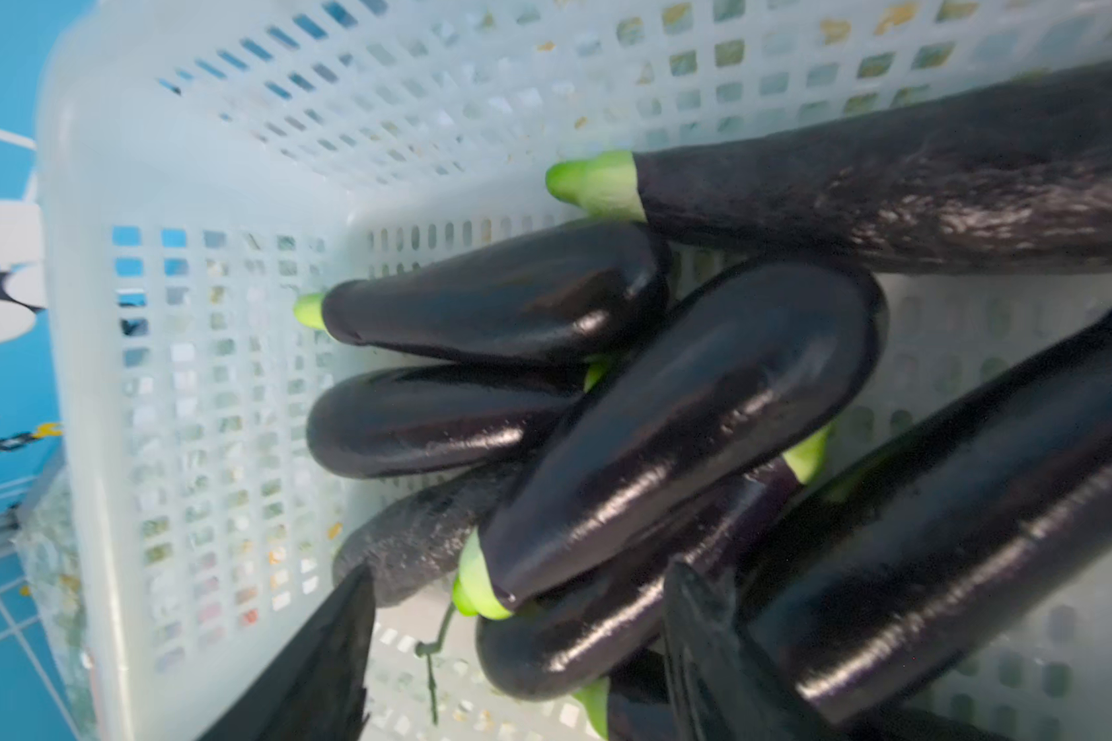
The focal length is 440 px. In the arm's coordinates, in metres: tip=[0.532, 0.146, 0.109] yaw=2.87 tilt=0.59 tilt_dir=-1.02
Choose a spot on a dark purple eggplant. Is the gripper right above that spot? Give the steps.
Dark purple eggplant: pixel (951, 529)
Spot straight below the gripper: (563, 519)
Gap right in the picture: about 0.086 m
Gap up in the picture: about 0.011 m (measured parallel to the ground, though from here the point appears below the landing spot)
Picture right, in the arm's axes = (cos(yaw), sin(yaw)) = (cos(2.87), sin(2.87)) = (-0.963, 0.268)
Picture up, in the arm's axes = (-sin(yaw), cos(yaw)) = (-0.268, -0.963)
Move = gap right * picture right + gap up * picture up = 0.086 * (-0.963, 0.268) + 0.011 * (-0.268, -0.963) = (-0.086, 0.012) m
Target = tip + move = (0.532, 0.146) + (-0.086, 0.012) = (0.446, 0.158) m
Distance to move = sqrt((-0.086)^2 + 0.012^2) = 0.087 m
Lined up (within 0.02 m)? 0.087 >= 0.02, so no
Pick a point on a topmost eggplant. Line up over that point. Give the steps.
Topmost eggplant: pixel (554, 294)
Spot straight below the gripper: (563, 519)
Gap right in the picture: about -0.007 m
Gap up in the picture: about 0.060 m
Picture right, in the arm's axes = (cos(yaw), sin(yaw)) = (cos(2.87), sin(2.87)) = (-0.963, 0.268)
Picture up, in the arm's axes = (-sin(yaw), cos(yaw)) = (-0.268, -0.963)
Move = gap right * picture right + gap up * picture up = -0.007 * (-0.963, 0.268) + 0.060 * (-0.268, -0.963) = (-0.009, -0.060) m
Target = tip + move = (0.532, 0.146) + (-0.009, -0.060) = (0.523, 0.086) m
Distance to move = sqrt((-0.009)^2 + (-0.060)^2) = 0.061 m
Lined up before the move (within 0.02 m)? 0.061 >= 0.02, so no
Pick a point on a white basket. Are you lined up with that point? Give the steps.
White basket: pixel (356, 157)
Spot straight below the gripper: (563, 519)
Gap right in the picture: about -0.101 m
Gap up in the picture: about 0.113 m
Picture right, in the arm's axes = (cos(yaw), sin(yaw)) = (cos(2.87), sin(2.87)) = (-0.963, 0.268)
Picture up, in the arm's axes = (-sin(yaw), cos(yaw)) = (-0.268, -0.963)
Move = gap right * picture right + gap up * picture up = -0.101 * (-0.963, 0.268) + 0.113 * (-0.268, -0.963) = (0.067, -0.136) m
Target = tip + move = (0.532, 0.146) + (0.067, -0.136) = (0.599, 0.010) m
Distance to move = sqrt(0.067^2 + (-0.136)^2) = 0.152 m
Lined up (within 0.02 m)? 0.152 >= 0.02, so no
